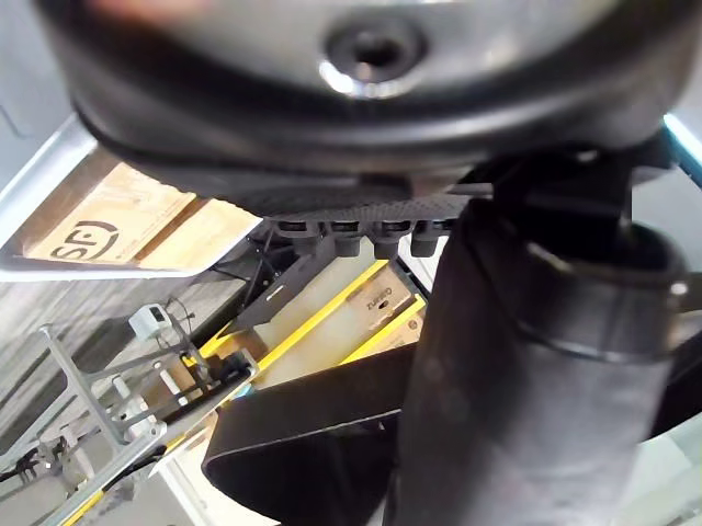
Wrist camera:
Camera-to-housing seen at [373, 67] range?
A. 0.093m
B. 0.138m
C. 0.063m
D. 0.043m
D
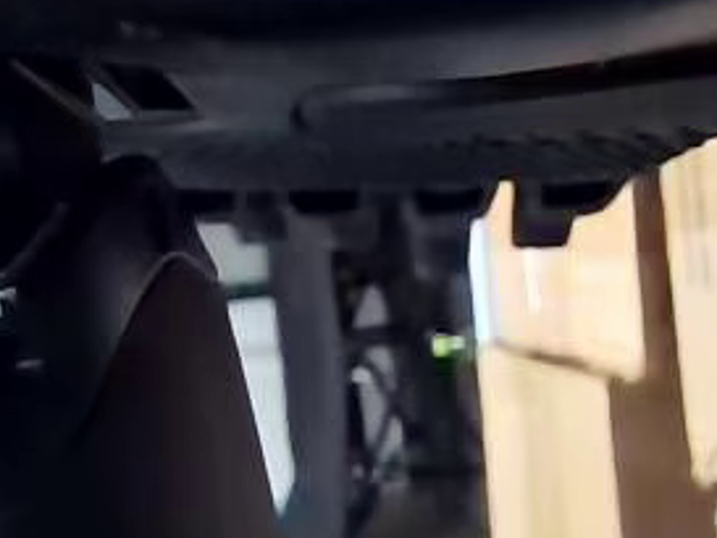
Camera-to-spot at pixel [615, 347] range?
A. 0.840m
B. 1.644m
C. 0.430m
C
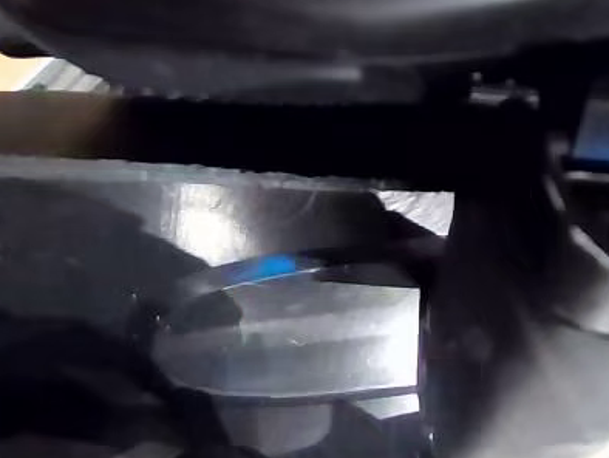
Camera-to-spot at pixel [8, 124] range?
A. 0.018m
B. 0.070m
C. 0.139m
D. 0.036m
B
